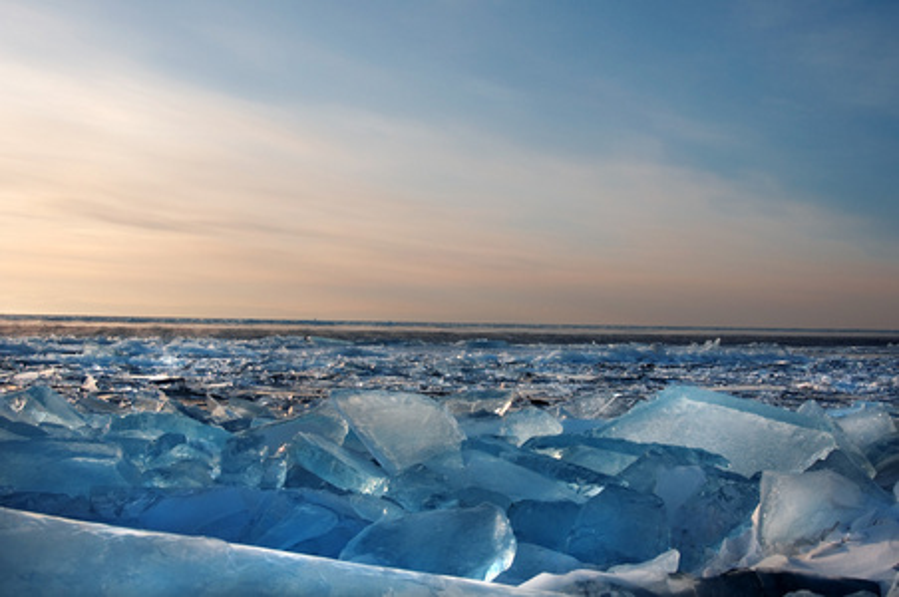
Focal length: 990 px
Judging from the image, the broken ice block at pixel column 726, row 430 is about 100 centimetres long.
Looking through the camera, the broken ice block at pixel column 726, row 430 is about 415 centimetres away.
